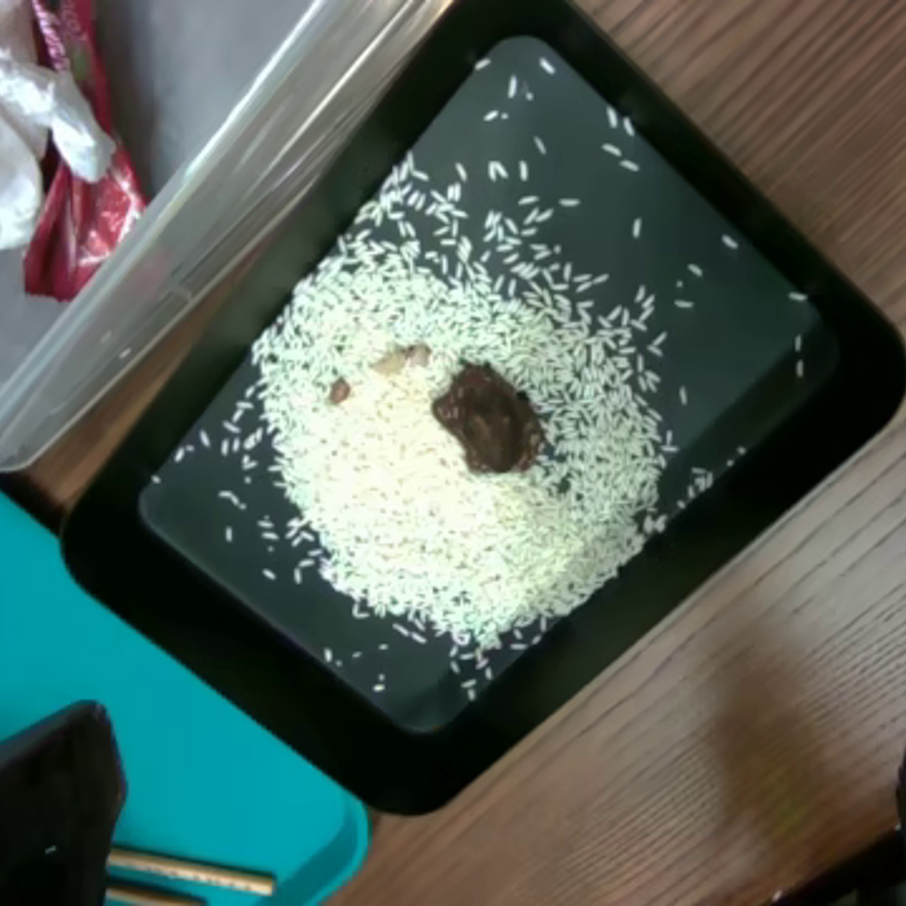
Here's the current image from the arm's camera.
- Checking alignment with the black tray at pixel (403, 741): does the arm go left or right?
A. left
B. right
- A
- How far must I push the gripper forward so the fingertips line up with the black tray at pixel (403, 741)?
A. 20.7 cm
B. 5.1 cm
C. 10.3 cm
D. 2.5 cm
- A
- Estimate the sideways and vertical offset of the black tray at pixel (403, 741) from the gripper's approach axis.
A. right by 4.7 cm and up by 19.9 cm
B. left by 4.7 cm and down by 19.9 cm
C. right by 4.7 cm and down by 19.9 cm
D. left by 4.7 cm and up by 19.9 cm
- B
